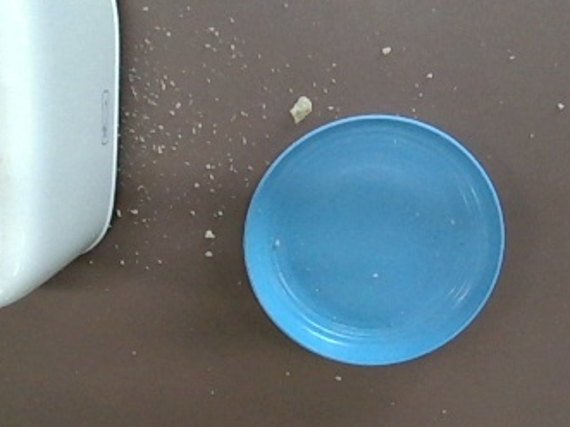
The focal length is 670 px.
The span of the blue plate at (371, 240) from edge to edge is 0.20 metres.
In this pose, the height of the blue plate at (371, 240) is 0.02 metres.
